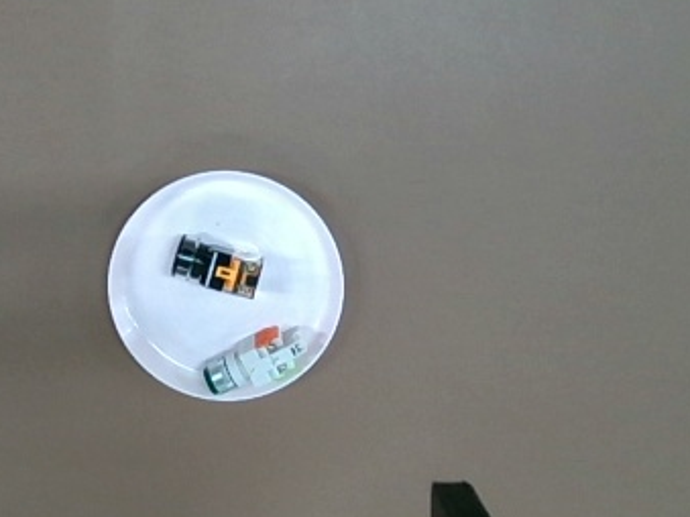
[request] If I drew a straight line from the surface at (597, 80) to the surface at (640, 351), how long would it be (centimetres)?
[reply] 22.3
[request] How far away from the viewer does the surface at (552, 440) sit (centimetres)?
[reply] 68.7
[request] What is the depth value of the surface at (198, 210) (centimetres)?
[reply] 61.3
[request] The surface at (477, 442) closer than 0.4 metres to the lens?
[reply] no
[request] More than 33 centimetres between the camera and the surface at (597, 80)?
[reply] yes
